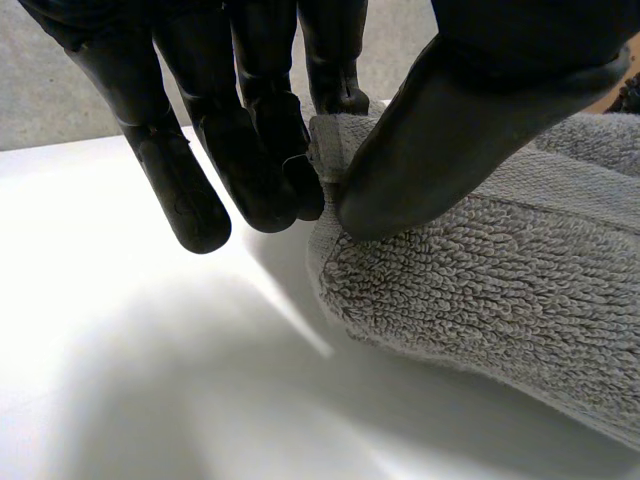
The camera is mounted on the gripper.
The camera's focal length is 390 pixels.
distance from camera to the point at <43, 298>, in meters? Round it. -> 0.25 meters
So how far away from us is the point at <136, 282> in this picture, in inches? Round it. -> 11 inches
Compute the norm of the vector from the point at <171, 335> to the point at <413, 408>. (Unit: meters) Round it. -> 0.14 meters
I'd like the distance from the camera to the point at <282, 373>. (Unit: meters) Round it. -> 0.21 meters
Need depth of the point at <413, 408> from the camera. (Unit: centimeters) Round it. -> 20 centimeters
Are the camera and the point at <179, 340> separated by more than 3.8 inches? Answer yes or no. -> Yes
